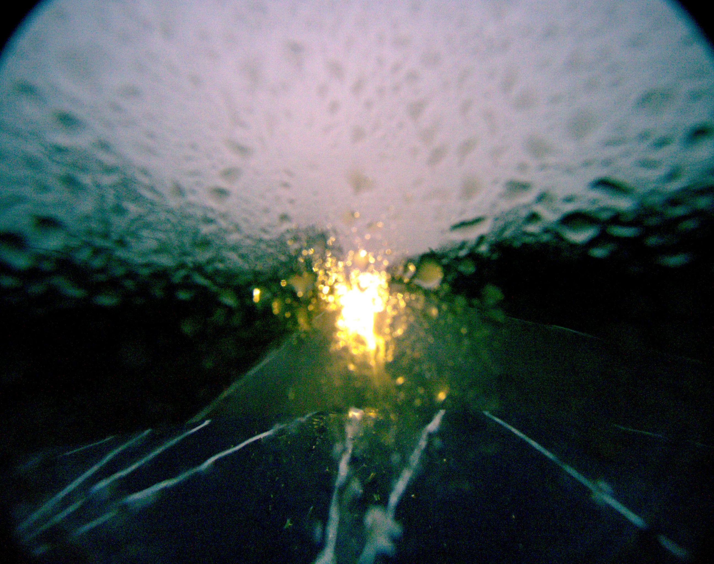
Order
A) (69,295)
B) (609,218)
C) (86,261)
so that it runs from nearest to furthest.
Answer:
(69,295), (609,218), (86,261)

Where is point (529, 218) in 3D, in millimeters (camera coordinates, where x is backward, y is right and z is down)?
(-19929, 13586, -5294)

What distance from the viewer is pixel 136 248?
28.1m

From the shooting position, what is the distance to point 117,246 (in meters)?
28.9

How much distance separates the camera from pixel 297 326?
990 cm

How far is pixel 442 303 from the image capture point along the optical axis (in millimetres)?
17406

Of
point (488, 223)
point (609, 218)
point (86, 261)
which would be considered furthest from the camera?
point (86, 261)

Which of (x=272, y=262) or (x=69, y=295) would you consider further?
(x=272, y=262)

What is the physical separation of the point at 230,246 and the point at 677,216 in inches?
1766

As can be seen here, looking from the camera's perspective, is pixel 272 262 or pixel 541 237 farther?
pixel 272 262

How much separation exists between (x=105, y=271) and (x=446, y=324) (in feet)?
115

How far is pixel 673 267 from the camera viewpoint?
30.0 ft

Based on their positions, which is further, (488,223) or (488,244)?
(488,244)

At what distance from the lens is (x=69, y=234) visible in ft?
90.6

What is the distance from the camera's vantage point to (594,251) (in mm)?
11438

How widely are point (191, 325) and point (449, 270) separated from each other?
2973 centimetres

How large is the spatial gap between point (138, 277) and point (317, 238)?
4087cm

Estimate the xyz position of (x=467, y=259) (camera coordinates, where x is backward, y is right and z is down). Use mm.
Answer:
(-26337, 11500, -2694)

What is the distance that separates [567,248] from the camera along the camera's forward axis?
13832mm

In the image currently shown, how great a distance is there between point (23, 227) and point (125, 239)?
36.3 feet

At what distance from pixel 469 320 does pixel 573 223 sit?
10.3m

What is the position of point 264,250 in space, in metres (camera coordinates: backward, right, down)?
(-56.60, -21.25, -7.67)

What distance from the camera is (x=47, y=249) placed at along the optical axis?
1060 inches
